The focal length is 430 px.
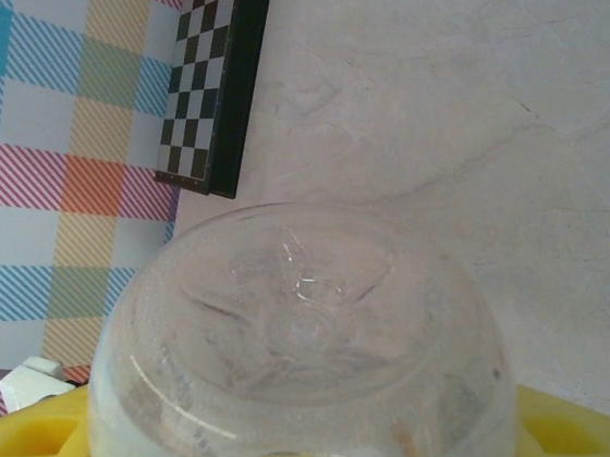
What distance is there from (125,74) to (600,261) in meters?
0.658

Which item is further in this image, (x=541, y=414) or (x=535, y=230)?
(x=535, y=230)

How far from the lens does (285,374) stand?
76mm

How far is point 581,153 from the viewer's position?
277 mm

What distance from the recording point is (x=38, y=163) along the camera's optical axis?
1.981ft

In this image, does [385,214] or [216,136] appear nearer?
[385,214]

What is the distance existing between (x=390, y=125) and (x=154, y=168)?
466 millimetres

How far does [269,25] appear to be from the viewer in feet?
1.784

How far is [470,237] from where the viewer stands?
1.073 feet

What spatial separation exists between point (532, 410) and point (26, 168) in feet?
2.264

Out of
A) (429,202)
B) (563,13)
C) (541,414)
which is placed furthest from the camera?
(429,202)

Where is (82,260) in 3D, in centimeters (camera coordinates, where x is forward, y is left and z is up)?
(67.0, 35.7, -5.2)

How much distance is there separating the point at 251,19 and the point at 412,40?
0.248 meters

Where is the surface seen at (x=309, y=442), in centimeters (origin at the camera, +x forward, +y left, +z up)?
(6.4, -0.1, -3.2)

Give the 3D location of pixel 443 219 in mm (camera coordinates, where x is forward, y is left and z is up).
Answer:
(344, -110, 7)

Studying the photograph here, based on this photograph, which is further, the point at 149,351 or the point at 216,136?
the point at 216,136

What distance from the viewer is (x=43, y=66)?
0.584 m

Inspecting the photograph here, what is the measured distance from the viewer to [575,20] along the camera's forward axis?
286 mm

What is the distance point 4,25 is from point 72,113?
0.131m

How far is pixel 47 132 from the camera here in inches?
23.76

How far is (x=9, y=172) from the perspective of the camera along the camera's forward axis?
58.2 cm

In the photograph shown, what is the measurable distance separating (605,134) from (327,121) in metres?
0.250

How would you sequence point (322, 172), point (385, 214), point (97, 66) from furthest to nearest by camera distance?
point (97, 66)
point (322, 172)
point (385, 214)
